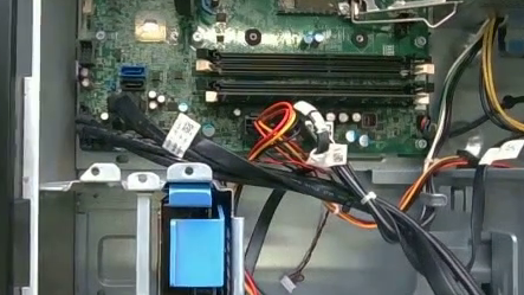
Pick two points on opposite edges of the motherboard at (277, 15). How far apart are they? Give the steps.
Real size ≈ 22.3 cm
Edges: (81, 15), (402, 15)
Size in pixels = 402 − 81 = 321 px
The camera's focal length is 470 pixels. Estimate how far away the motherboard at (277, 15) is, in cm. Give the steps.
Distance from the camera = focal length × real size / size in pixels = 470 × 22.3 / 321 = 32.7 cm
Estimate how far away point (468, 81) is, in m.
0.339
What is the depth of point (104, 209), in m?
0.334
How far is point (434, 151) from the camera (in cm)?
31.7
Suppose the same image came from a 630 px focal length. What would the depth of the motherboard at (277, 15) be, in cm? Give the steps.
Distance from the camera = focal length × real size / size in pixels = 630 × 22.3 / 321 = 43.8 cm
